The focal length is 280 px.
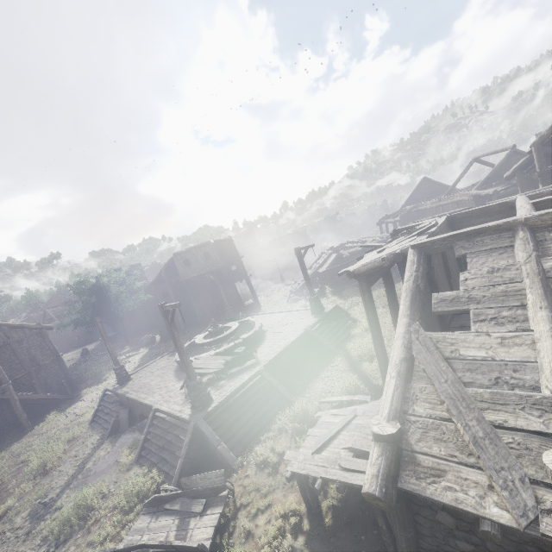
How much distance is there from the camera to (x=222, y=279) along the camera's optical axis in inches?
1346

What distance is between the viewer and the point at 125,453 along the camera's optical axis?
13.0m

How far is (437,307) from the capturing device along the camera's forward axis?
666 cm

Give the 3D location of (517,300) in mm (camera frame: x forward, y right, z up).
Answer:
(5613, 4903, -500)

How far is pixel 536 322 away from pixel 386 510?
4.33m

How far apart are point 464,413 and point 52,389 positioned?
1247 inches

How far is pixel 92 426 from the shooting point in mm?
17391

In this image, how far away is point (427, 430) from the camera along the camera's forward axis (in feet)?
16.4

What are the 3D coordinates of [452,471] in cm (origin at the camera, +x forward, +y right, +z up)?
(440, 281, -312)

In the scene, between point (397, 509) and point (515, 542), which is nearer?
point (515, 542)

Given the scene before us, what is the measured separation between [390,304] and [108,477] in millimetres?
14352

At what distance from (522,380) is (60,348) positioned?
63053 millimetres

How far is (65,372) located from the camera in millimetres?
26062

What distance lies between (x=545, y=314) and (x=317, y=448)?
20.0 ft

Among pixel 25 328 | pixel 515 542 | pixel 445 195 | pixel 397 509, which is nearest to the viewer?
pixel 515 542

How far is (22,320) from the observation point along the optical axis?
63.6 m

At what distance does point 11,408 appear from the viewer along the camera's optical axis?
21.9 metres

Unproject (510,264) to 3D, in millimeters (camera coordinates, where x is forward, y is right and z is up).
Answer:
(6191, 5253, 261)

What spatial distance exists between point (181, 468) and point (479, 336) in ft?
34.7

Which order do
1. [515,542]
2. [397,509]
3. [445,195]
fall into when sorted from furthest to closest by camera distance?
1. [445,195]
2. [397,509]
3. [515,542]

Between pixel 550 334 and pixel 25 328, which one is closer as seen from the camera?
pixel 550 334

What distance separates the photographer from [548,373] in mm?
4465

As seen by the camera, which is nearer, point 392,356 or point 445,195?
point 392,356
